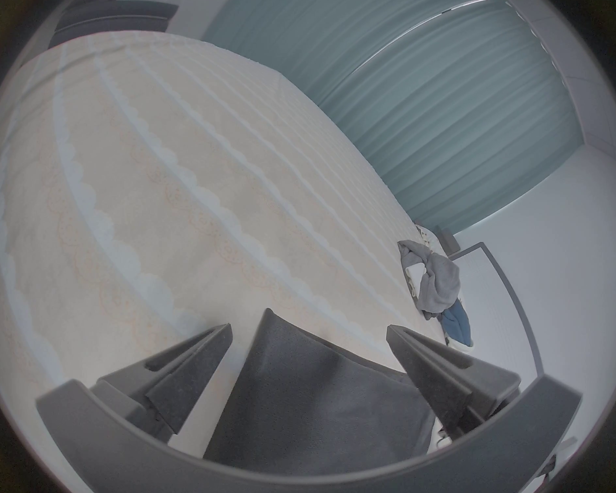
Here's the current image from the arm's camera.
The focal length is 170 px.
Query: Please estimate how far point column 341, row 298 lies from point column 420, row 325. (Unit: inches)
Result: Estimated: 12.0 inches.
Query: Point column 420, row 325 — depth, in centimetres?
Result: Approximately 33.8 centimetres.
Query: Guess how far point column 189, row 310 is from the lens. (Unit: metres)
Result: Close to 0.086 metres.
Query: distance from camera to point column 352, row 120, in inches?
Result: The depth is 44.6 inches.
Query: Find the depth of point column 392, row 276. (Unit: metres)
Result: Around 0.329 metres.
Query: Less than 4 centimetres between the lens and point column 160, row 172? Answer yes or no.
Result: no
